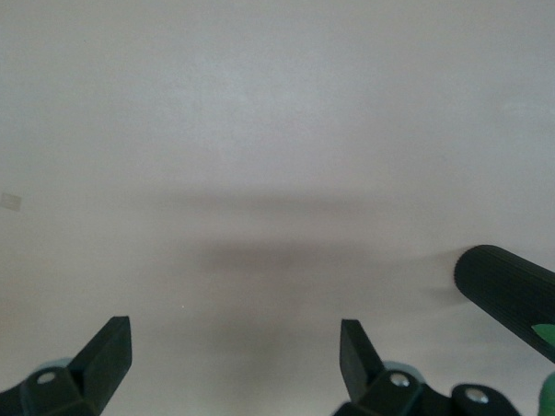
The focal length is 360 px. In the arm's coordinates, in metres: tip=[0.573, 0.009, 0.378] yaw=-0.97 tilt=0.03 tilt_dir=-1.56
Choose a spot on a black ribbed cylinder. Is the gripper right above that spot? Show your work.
Black ribbed cylinder: pixel (509, 286)
Spot straight below the gripper: (247, 203)
Offset right in the image ≈ 0.331 m
Offset up in the image ≈ -0.094 m
Image right, in the arm's axes = (cos(yaw), sin(yaw)) = (cos(-0.97), sin(-0.97)) = (0.565, -0.825)
Image up, in the arm's axes = (-sin(yaw), cos(yaw)) = (0.825, 0.565)
Move = offset right × image right + offset up × image up = 0.331 × (0.565, -0.825) + (-0.094) × (0.825, 0.565) = (0.109, -0.326) m
Goal = tip + move = (0.573, 0.009) + (0.109, -0.326) = (0.682, -0.317) m
Distance to move = √(0.109² + (-0.326)²) = 0.344 m
Lined up (within 0.02 m)? 0.344 ≥ 0.02, so no
